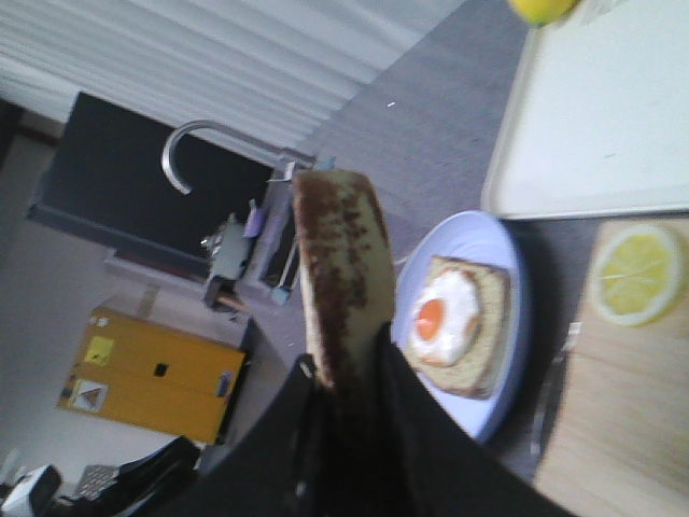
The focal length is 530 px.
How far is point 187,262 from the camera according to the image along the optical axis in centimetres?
221.2

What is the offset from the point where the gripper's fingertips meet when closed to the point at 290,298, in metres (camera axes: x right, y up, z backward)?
(-0.114, -0.083, -1.038)

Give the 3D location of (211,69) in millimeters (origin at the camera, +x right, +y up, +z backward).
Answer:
(-339, 462, -1395)

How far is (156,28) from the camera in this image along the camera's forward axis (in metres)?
1.237

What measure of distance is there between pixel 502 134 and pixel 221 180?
1871mm

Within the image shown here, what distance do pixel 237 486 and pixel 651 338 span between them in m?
0.263

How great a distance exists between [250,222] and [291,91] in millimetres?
756

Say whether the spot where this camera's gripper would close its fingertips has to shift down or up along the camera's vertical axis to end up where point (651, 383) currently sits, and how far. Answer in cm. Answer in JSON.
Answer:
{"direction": "down", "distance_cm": 3.5}

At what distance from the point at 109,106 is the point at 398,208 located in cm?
184.1

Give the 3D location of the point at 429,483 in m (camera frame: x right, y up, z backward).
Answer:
(0.011, -0.030, -0.067)

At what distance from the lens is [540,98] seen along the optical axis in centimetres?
47.5

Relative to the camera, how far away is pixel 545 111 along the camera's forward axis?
0.462 meters

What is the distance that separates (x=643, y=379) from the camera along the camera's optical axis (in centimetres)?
26.5

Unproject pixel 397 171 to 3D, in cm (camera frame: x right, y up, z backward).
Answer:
(8.3, 10.9, -77.9)

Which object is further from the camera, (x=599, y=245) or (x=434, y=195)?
(x=434, y=195)

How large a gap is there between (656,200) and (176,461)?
45.3 centimetres

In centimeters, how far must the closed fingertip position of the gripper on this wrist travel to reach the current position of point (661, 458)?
20.0

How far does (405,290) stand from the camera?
55.0 centimetres

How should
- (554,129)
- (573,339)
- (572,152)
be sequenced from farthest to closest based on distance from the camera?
(554,129) > (572,152) > (573,339)

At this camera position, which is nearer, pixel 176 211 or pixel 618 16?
pixel 618 16

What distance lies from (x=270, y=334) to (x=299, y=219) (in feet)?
3.743

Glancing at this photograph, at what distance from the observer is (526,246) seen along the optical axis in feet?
1.372

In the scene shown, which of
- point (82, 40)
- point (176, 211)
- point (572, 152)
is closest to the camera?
point (572, 152)

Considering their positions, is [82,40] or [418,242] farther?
[82,40]

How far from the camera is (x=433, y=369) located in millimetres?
436

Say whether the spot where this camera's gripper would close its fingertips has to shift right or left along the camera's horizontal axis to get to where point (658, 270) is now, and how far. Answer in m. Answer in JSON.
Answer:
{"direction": "right", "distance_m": 0.160}

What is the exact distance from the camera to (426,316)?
454 millimetres
